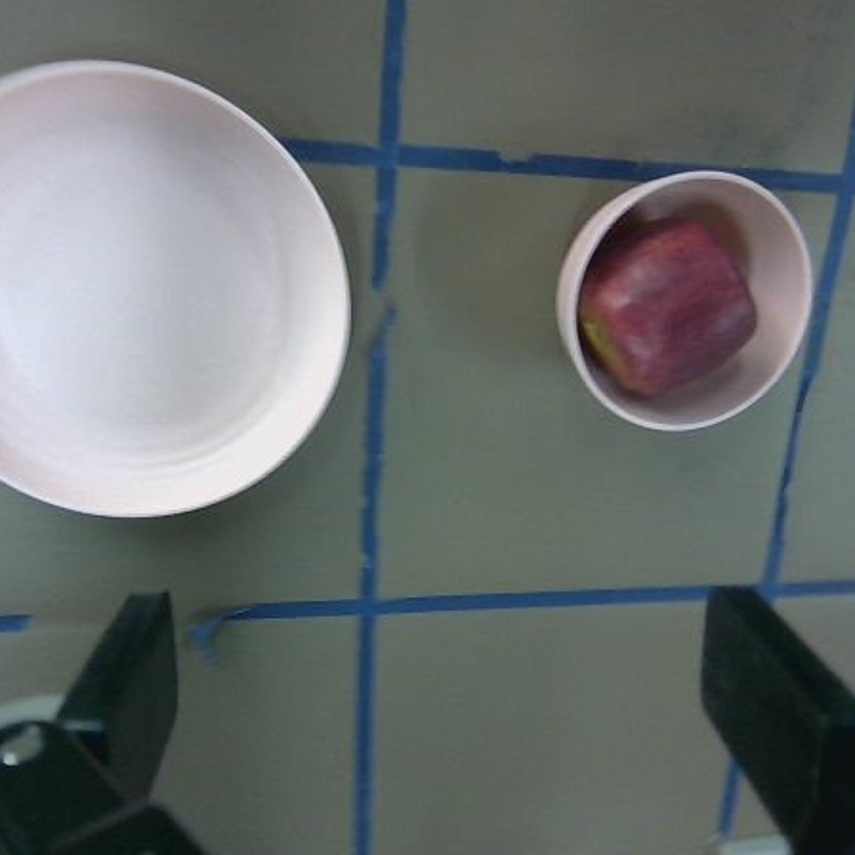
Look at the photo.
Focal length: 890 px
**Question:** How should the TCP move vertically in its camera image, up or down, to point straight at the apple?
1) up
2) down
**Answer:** 1)

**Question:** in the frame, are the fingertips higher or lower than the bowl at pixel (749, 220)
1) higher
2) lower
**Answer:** 2)

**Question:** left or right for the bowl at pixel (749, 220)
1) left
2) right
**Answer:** 2)

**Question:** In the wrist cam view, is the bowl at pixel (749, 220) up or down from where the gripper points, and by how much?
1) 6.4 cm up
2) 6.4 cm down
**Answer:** 1)

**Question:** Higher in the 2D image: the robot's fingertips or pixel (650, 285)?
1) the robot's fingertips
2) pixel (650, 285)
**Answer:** 2)

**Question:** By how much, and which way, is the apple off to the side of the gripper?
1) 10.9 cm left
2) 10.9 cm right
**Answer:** 2)

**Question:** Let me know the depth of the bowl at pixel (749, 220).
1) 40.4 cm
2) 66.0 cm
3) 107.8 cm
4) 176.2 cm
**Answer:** 1)

